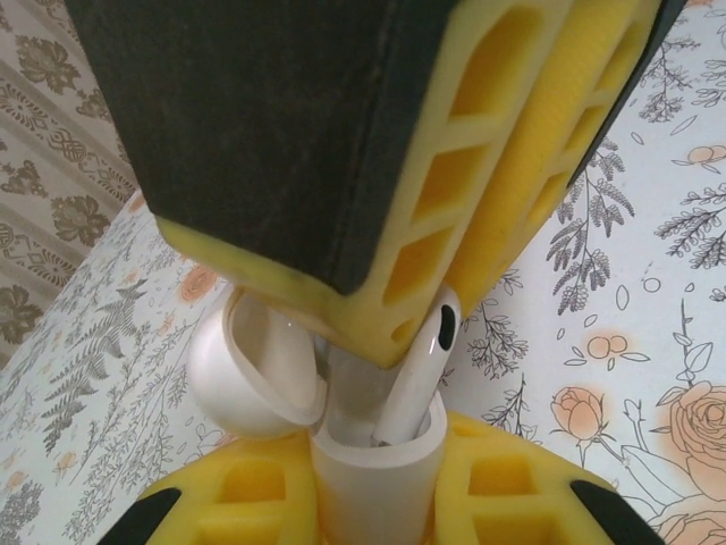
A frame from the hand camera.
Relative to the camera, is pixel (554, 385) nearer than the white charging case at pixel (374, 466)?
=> nope
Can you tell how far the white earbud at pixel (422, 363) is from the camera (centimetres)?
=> 6.9 cm
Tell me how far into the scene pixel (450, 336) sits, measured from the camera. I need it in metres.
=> 0.072 m
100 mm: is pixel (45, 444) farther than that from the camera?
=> yep
